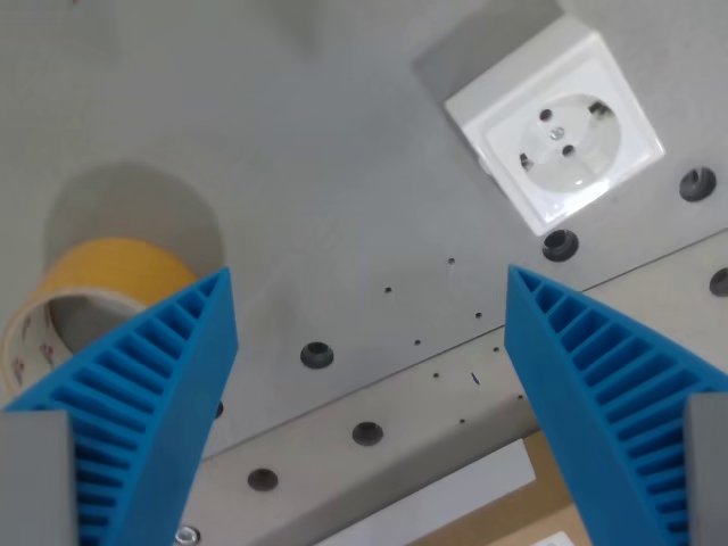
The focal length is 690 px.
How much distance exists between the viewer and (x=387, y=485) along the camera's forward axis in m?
0.42

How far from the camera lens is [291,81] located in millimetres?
307

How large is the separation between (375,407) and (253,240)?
4.80 inches

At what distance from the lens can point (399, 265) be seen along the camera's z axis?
351 mm

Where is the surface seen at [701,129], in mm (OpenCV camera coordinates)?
(156, -71, 325)

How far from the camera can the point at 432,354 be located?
1.237 ft

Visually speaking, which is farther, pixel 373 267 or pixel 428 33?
pixel 373 267

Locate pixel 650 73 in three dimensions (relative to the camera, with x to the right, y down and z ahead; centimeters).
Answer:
(12.7, -9.3, 31.2)

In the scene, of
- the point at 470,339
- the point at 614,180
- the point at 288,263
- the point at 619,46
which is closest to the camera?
the point at 614,180

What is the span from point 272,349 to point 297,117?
0.13 metres

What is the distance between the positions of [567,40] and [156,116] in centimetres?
17.9

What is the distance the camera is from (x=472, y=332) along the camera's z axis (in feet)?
1.22

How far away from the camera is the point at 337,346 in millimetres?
372

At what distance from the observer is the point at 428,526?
1.287 ft

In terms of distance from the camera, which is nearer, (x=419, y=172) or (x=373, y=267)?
(x=419, y=172)

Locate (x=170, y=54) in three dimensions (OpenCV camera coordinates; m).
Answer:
(-0.086, -0.098, 0.300)

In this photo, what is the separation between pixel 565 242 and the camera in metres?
0.35

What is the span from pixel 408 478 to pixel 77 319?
0.686 ft

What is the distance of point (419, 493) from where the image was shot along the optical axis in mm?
414

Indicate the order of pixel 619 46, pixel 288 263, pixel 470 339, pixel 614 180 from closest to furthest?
1. pixel 614 180
2. pixel 619 46
3. pixel 288 263
4. pixel 470 339

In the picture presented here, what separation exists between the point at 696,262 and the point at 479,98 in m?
0.16

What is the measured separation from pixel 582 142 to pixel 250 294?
0.18m

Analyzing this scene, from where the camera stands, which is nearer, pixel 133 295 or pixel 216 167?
pixel 133 295
